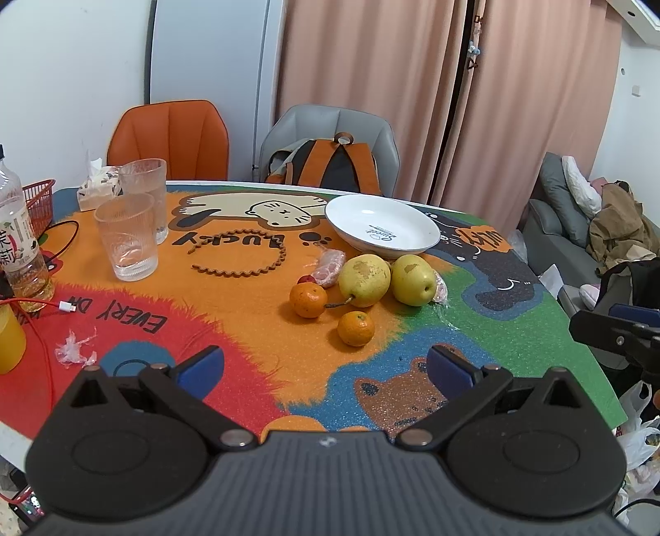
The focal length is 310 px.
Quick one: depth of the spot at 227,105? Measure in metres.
1.061 m
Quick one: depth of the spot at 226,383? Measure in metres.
0.273 m
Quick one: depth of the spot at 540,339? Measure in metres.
0.378 m
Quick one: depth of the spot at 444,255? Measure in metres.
0.536 m
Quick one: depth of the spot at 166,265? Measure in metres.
0.400 m
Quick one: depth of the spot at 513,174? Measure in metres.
1.754 m
